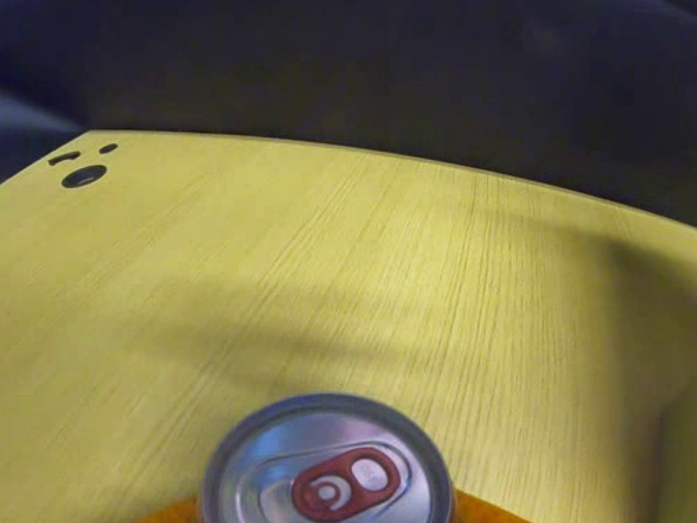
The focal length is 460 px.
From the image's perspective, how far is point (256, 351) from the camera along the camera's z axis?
247 mm

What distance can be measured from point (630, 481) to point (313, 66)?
1.433 feet

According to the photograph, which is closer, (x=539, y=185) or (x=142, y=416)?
(x=142, y=416)

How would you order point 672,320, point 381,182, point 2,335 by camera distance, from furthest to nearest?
point 381,182 → point 672,320 → point 2,335

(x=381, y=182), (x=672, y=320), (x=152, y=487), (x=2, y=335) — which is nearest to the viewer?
(x=152, y=487)

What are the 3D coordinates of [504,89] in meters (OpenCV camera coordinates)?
(0.136, -0.172, 0.348)

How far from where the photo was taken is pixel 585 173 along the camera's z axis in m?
0.389

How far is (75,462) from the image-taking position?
17.5 cm

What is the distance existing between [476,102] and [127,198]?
0.346 metres

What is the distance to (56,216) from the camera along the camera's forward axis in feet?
1.254

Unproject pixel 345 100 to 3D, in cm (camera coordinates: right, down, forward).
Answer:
(-0.1, -18.1, 41.9)

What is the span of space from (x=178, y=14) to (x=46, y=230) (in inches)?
10.65

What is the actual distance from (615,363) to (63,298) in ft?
1.252

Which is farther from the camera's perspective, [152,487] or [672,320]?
[672,320]

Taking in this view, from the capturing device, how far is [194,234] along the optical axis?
13.58 inches

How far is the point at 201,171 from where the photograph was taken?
44.4cm

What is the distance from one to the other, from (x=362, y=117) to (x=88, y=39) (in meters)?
0.333

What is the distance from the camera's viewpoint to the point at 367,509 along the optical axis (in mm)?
83

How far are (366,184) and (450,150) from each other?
3.94 inches

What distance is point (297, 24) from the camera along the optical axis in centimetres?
34.6

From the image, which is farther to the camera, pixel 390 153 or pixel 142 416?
pixel 390 153

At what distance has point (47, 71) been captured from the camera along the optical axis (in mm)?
441

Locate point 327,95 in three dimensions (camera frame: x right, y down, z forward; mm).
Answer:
(-18, -188, 417)
